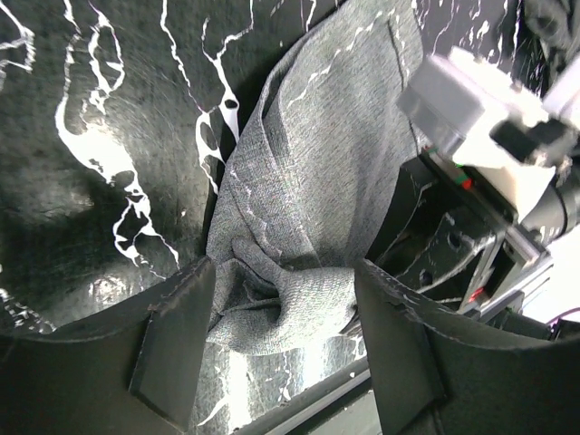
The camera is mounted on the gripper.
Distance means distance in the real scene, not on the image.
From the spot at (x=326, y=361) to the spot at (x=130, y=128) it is 21.7 cm.
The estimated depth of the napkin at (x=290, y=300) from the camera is 18.2 cm.
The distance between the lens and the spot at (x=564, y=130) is 11.5 cm.
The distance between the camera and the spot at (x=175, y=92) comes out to 15.3 cm.
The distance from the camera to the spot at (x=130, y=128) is 14.5 cm.
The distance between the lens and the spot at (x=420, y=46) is 25.9 cm.
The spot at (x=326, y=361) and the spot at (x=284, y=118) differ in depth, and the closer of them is the spot at (x=284, y=118).
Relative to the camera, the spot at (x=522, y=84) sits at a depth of 40.9 cm.
